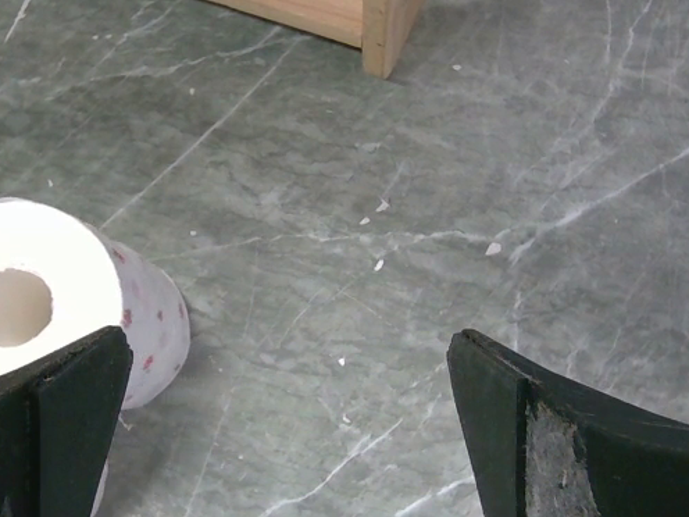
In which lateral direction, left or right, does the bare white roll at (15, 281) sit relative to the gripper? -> For the bare white roll at (15, 281), it's left.
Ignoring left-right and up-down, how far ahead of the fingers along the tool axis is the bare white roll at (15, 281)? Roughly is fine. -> Around 8 cm forward.
